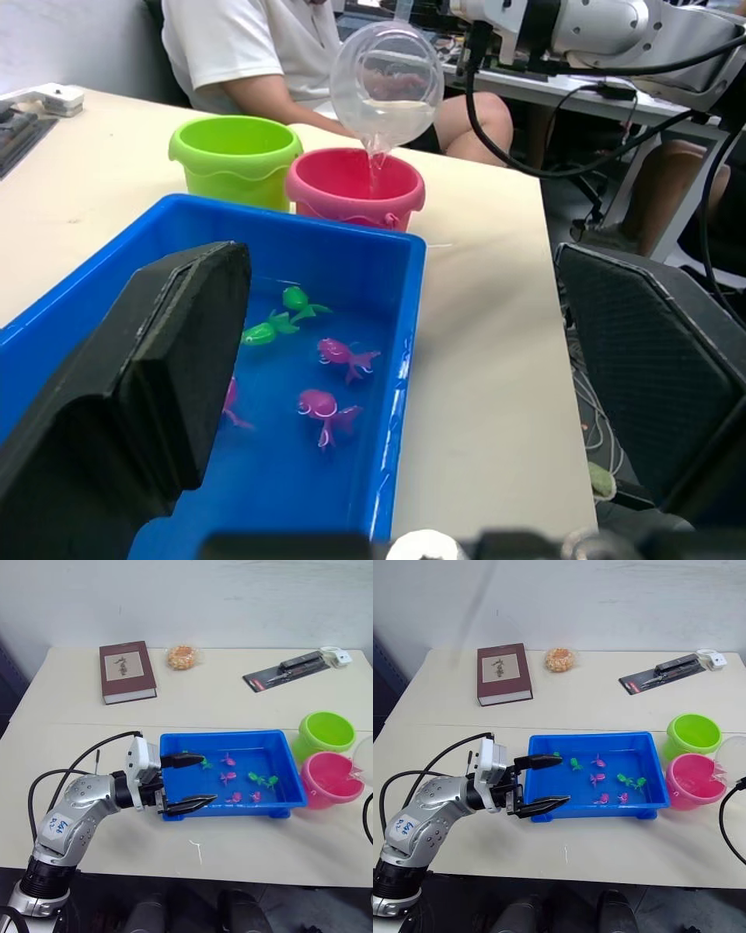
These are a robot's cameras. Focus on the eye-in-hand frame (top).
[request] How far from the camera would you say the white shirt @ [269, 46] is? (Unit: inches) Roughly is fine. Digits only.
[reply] 32
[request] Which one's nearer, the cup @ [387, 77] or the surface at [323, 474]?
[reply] surface at [323, 474]
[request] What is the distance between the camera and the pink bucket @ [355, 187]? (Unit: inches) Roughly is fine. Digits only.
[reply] 16
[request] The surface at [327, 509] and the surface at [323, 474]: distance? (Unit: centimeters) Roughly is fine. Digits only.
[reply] 2
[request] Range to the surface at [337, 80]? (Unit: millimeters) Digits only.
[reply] 355
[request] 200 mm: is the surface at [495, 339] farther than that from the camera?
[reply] Yes.
